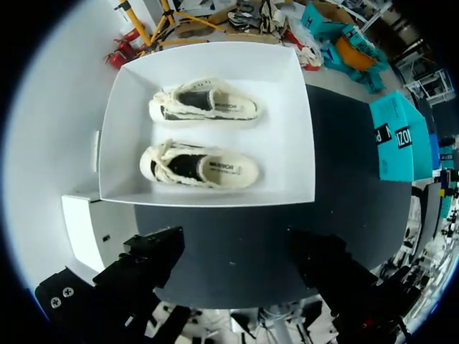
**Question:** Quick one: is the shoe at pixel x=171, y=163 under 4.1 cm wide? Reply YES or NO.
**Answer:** NO

